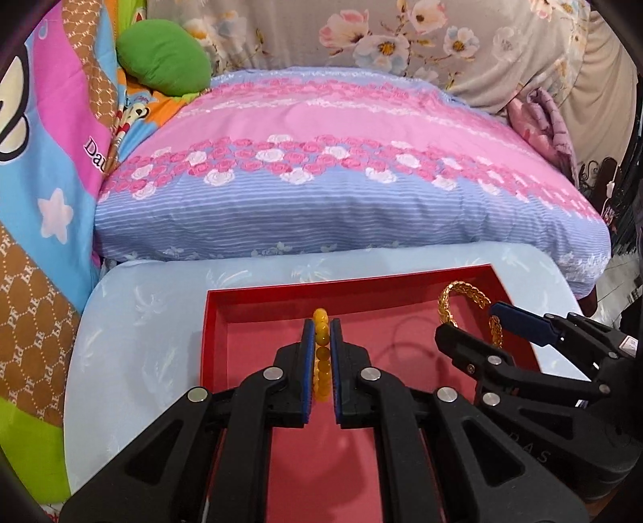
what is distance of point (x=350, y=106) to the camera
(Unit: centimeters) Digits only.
47.1
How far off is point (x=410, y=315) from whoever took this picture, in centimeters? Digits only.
20.4
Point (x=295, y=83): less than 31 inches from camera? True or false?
true
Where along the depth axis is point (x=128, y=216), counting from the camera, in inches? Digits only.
8.9
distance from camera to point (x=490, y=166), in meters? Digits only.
0.371
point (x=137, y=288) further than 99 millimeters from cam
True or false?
true
